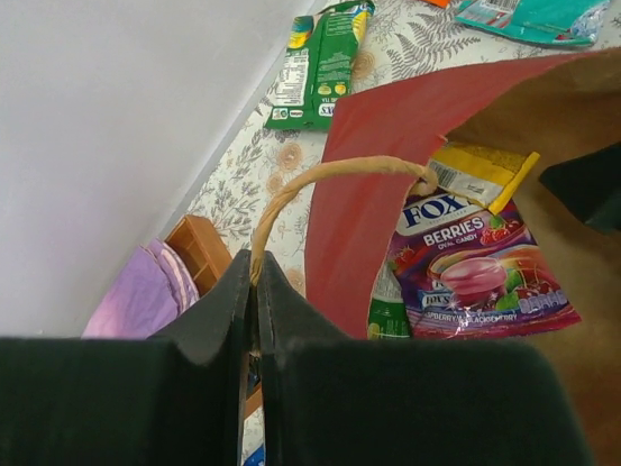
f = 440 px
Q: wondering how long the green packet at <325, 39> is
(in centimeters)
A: ~16.2cm
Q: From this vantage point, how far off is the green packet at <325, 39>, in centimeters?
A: ~54.4cm
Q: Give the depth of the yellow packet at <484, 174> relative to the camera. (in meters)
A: ~0.405m
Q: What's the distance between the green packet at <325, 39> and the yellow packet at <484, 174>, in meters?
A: ~0.260m
